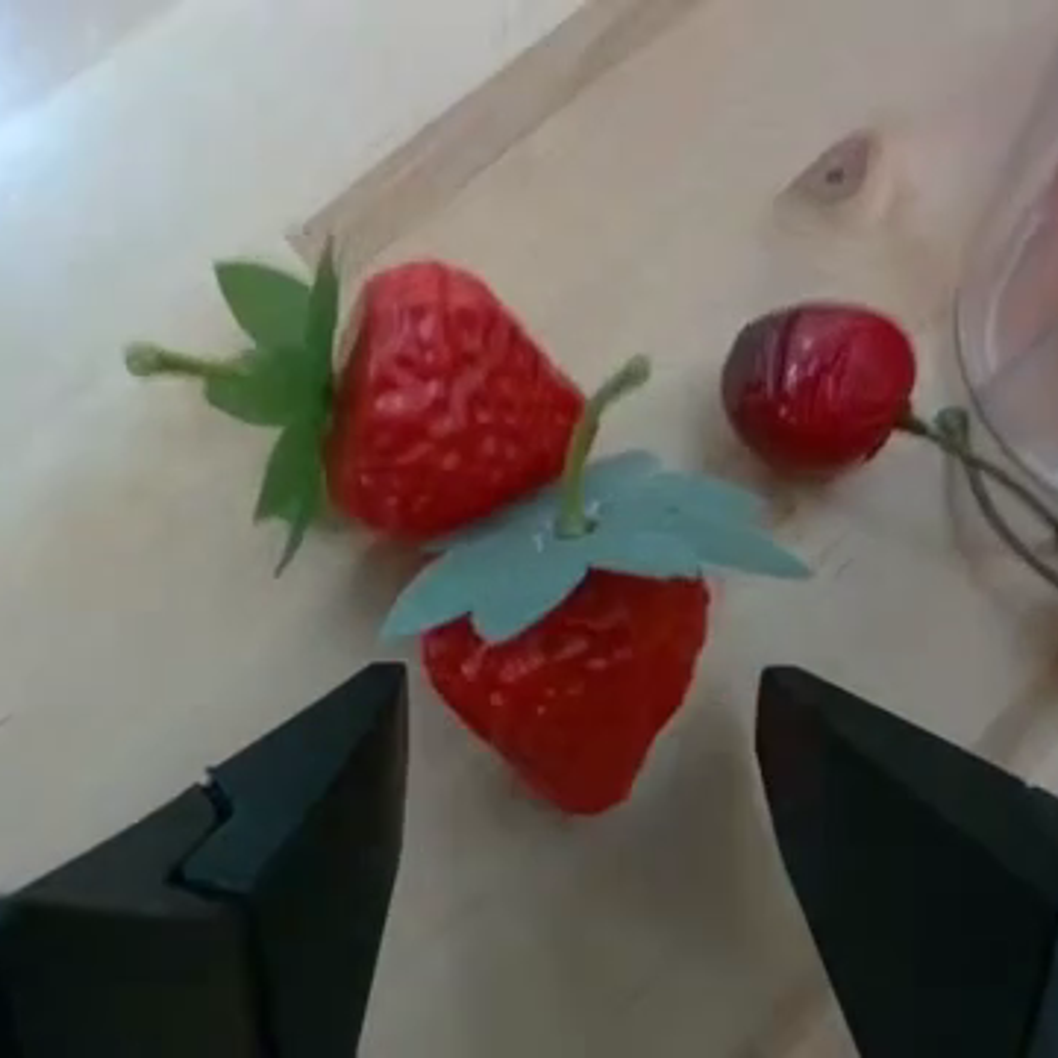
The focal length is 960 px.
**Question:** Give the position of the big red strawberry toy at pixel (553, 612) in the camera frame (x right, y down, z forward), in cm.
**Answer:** (0.6, 0.8, 10.3)

